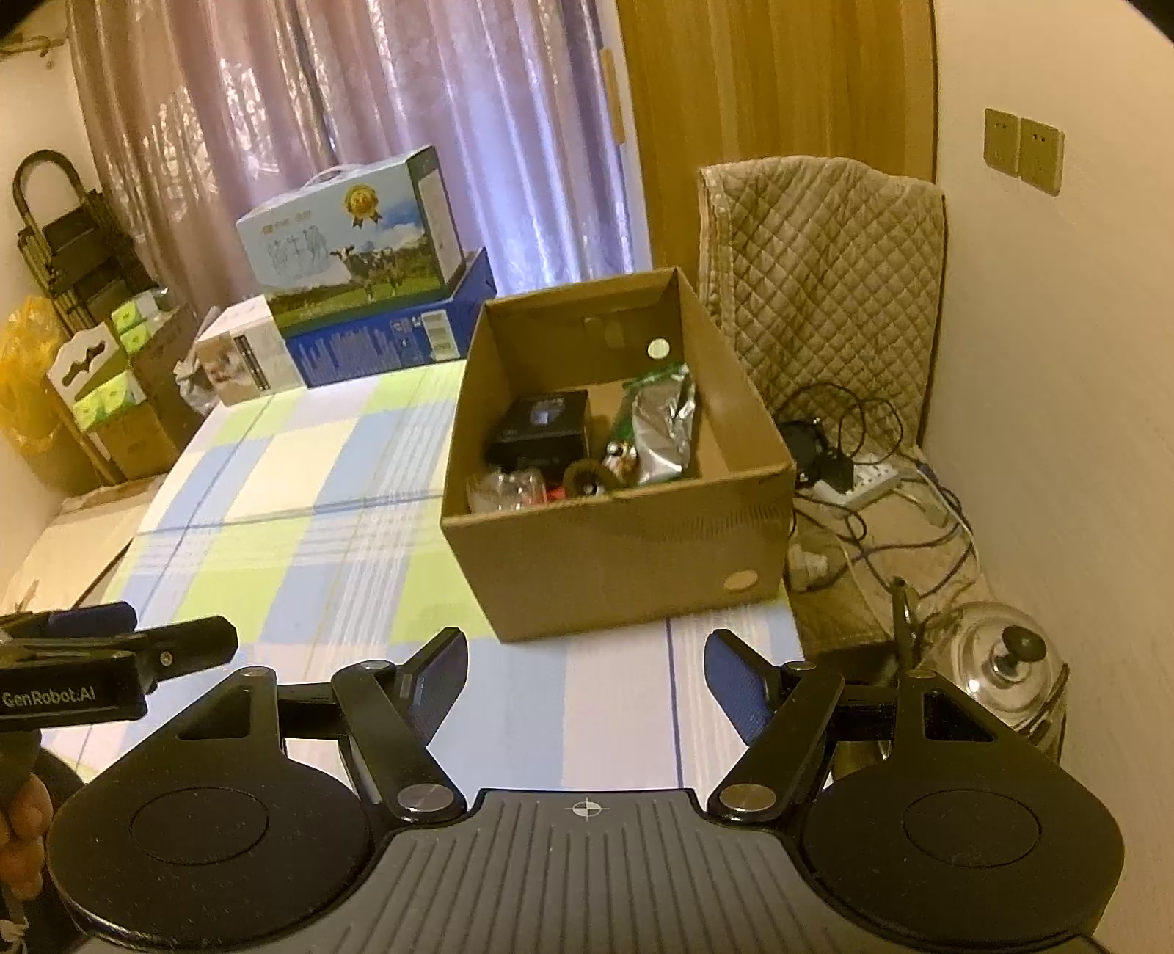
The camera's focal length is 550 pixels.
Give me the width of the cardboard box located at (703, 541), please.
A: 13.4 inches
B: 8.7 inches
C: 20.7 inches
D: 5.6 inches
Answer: B
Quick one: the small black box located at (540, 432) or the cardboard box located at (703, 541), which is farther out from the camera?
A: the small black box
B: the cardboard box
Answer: A
